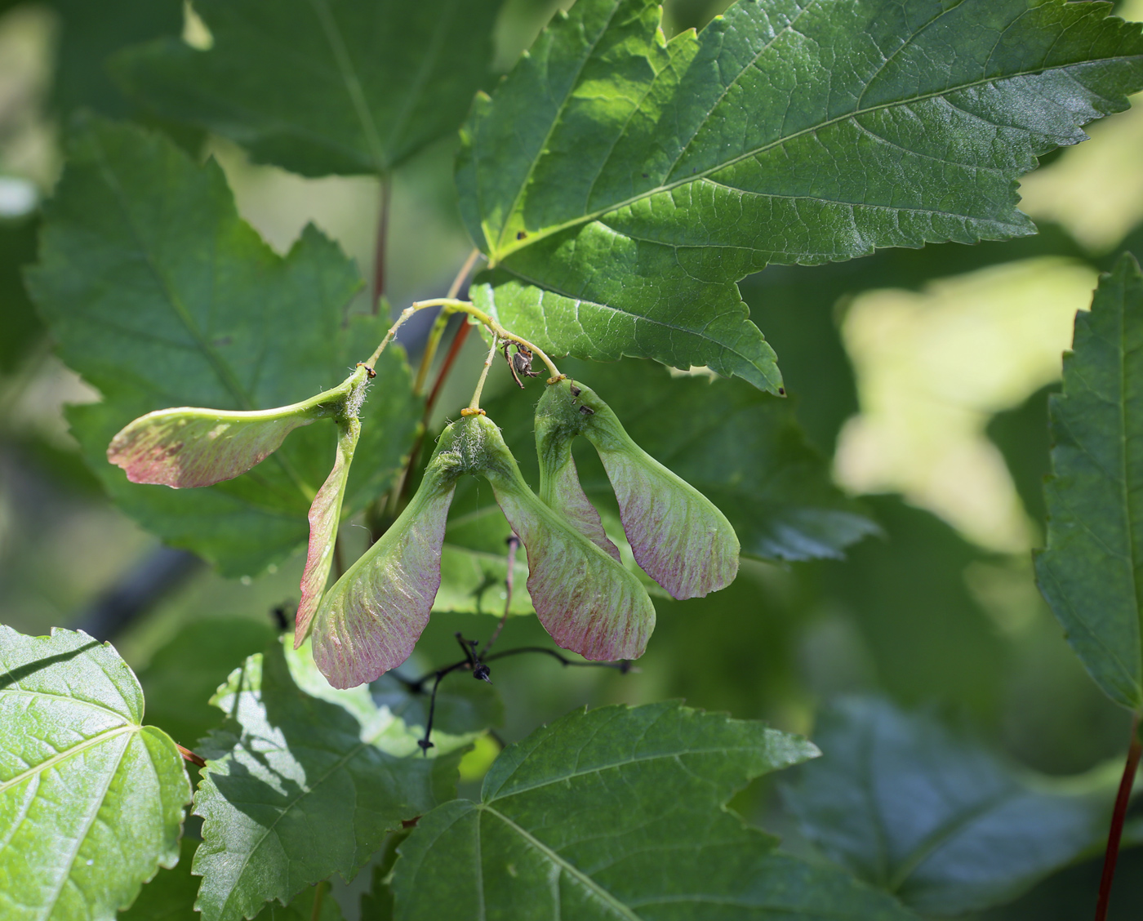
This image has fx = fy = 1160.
Question: What does the fuzzy seed capsule @ (639,492) measure across? I need it in cm.
Answer: 0.9 cm

Question: Figure out the length of the fuzzy seed capsule @ (639,492). I need it in cm.
Answer: 2.3 cm

Question: Ranking the pale green stem @ (471,311) and the green maple leaf @ (206,340) by distance from the camera, which comes out farther?
Answer: The green maple leaf

